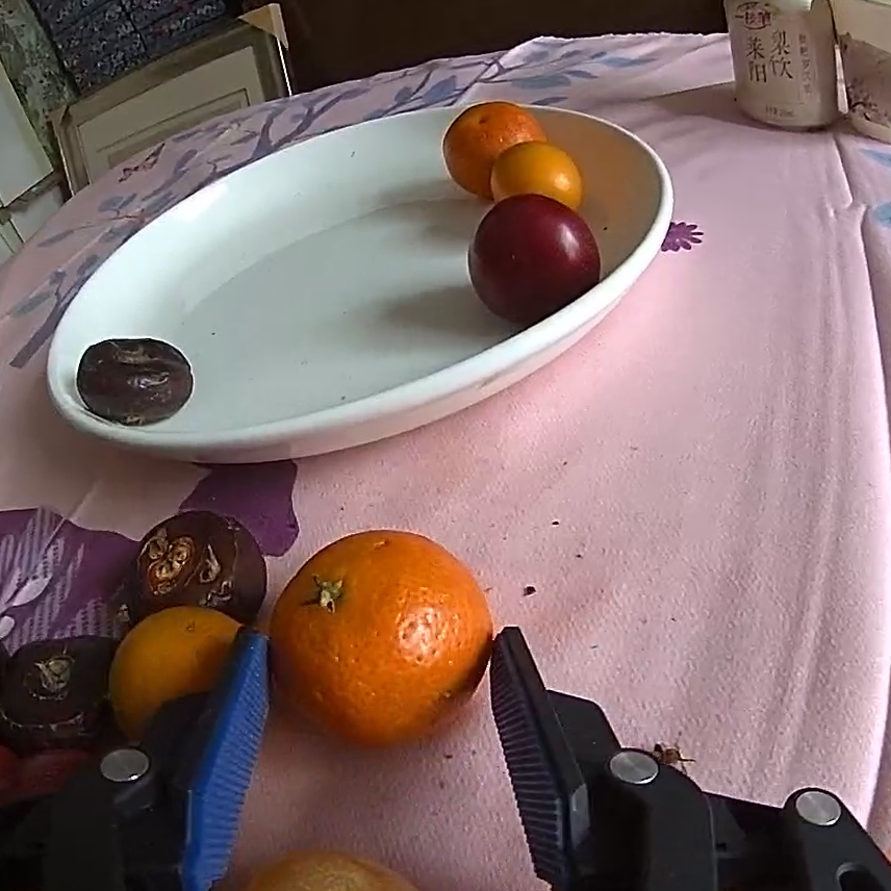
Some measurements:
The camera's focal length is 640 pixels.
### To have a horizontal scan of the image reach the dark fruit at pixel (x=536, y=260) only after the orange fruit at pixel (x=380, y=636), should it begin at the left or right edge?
Left

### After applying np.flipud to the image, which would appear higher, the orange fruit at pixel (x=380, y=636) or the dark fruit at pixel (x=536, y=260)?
The orange fruit

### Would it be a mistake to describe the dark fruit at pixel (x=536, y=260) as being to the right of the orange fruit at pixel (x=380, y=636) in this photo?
No

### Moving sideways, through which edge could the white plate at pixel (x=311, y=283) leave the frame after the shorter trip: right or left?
Left

